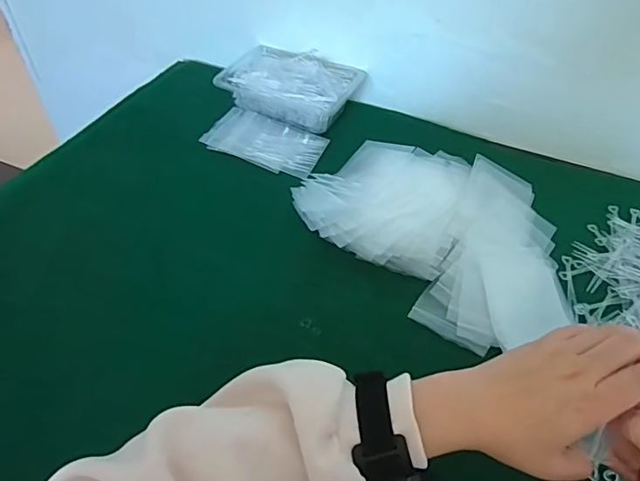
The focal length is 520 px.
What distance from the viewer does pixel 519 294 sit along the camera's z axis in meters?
0.51

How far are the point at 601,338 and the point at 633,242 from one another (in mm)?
286

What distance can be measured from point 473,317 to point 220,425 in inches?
10.24

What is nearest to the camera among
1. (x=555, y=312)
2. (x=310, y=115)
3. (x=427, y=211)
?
(x=555, y=312)

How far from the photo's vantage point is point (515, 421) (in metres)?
0.32

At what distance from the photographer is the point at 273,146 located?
0.68 m

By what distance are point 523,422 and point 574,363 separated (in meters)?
0.05

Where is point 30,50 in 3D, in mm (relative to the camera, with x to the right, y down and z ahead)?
(-511, -338, 975)

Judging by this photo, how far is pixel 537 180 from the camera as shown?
0.64 meters

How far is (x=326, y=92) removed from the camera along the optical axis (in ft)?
2.25

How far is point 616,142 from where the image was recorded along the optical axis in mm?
732

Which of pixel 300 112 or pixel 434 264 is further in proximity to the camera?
pixel 300 112

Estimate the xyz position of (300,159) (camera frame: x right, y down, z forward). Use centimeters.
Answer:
(-2.1, -10.2, 66.2)

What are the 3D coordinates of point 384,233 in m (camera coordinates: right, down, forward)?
(0.070, -0.007, 0.535)

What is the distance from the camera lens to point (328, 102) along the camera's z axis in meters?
0.67

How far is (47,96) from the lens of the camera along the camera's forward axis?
3.434ft

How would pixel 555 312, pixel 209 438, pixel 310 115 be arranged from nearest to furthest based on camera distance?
pixel 209 438, pixel 555 312, pixel 310 115

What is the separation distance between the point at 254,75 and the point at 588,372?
56.7cm

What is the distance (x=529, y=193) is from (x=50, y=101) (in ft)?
3.02

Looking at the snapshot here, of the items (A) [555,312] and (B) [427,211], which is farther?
(B) [427,211]

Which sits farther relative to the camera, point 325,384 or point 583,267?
point 583,267

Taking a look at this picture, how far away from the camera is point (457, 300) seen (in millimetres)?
489
